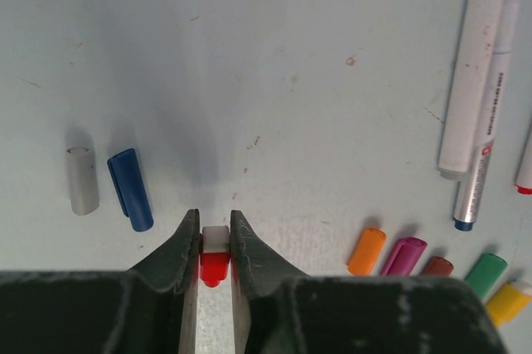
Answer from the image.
In terms of depth, which comes first from the camera: the white pen near [479, 31] or the orange cap near [370, 243]? Answer in a sentence. Answer: Of the orange cap near [370, 243] and the white pen near [479, 31], the one nearer the lens is the white pen.
I want to know how far the orange cap near [370, 243] is from the blue cap near [122, 164]. Roughly is fine. Answer in a sentence. Answer: A string stretched from the orange cap near [370, 243] to the blue cap near [122, 164] would measure 14 cm.
For the blue cap near [122, 164], is its width over 3 cm? Return a boolean. Answer: False
